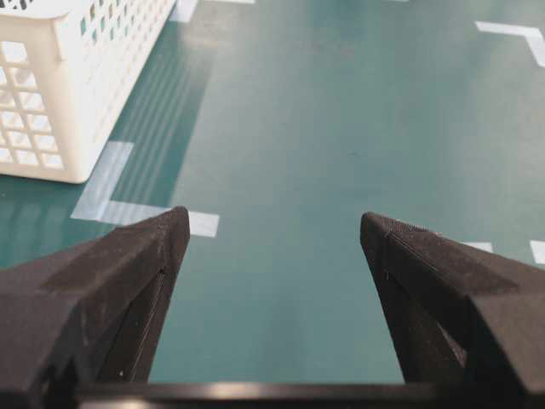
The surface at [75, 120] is five centimetres above the table.
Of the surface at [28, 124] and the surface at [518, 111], the surface at [518, 111] is lower.
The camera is twenty-five centimetres above the table.
